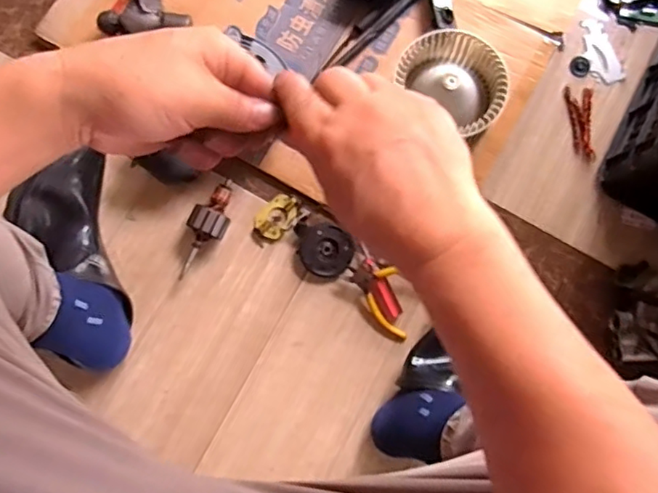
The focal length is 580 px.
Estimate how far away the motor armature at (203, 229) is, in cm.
74.8
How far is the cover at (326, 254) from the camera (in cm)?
76.7
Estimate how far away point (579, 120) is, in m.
0.83
